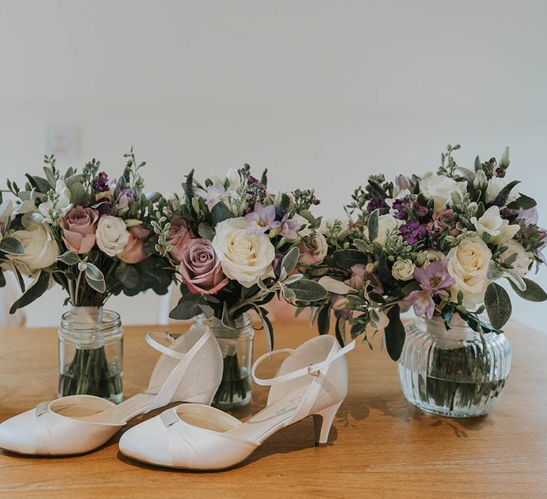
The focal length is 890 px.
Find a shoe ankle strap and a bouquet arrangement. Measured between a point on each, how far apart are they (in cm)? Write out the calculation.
Shoe ankle strap: pixel (298, 372), depth ≈ 101.3 cm
Bouquet arrangement: pixel (239, 250), depth ≈ 102.3 cm
Difference across the image ≈ 15.3 cm
Depth difference = 102.3 − 101.3 = 1.0 cm
Total distance = √(difference across the image² + depth difference²) = √(15.3² + 1.0²) = 15.3 cm
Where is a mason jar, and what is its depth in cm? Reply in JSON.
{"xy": [91, 353], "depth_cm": 110.9}
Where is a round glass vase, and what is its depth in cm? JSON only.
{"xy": [452, 368], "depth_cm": 111.8}
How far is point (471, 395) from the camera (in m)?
1.12
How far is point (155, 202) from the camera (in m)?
1.13
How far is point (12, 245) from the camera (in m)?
1.04
